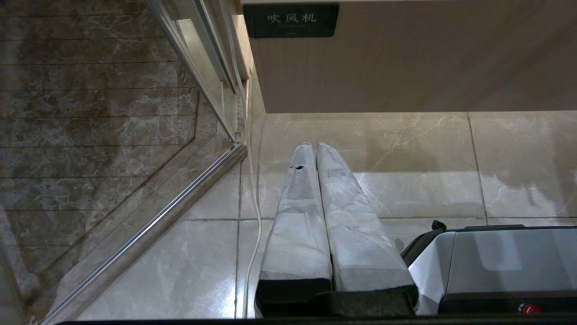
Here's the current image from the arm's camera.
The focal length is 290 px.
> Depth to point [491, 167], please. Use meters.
0.697 meters
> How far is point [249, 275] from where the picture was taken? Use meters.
0.643 meters
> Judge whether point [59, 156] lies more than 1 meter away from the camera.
no
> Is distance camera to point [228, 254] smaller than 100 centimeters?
yes
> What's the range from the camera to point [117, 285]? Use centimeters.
63.7 centimeters
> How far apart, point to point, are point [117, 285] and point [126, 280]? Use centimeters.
2.0 centimeters
